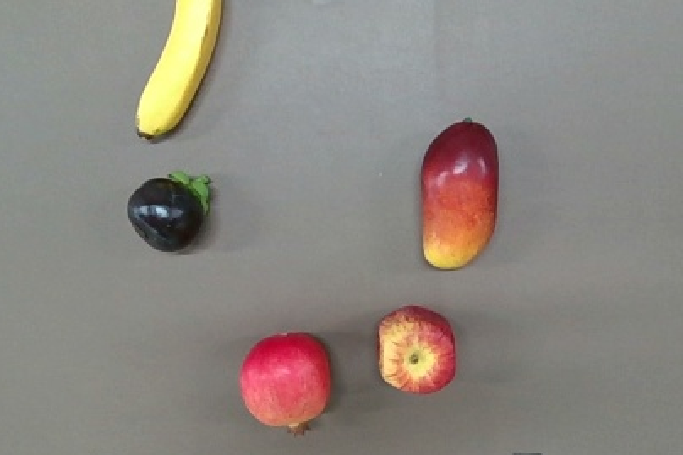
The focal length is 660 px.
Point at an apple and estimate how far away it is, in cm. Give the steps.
Pixel: (416, 342)
Edge pixels: (416, 306), (416, 393)
Apparent span = 393 - 306 = 87 px
Real span ≈ 6.9 cm
Distance from the camera = focal length · real span / apparent span = 660 · 6.9 / 87 = 52.3 cm
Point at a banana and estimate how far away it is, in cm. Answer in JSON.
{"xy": [173, 85], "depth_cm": 53.3}
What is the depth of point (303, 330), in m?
0.59
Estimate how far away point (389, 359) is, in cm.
52.5
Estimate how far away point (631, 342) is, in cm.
58.0
